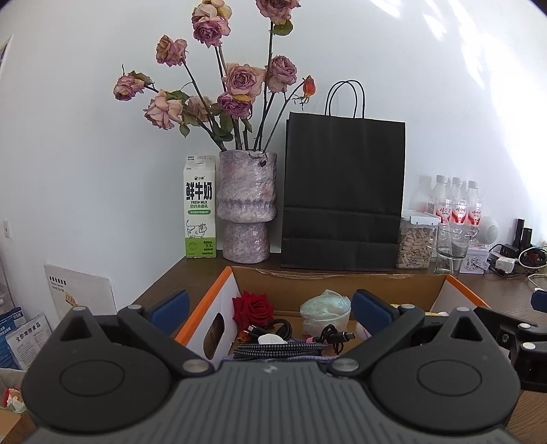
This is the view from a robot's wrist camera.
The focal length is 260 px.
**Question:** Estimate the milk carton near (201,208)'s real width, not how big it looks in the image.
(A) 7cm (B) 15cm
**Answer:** A

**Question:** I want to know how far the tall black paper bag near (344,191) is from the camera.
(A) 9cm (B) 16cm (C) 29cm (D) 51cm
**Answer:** D

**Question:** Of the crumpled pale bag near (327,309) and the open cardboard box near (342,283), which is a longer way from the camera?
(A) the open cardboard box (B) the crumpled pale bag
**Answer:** A

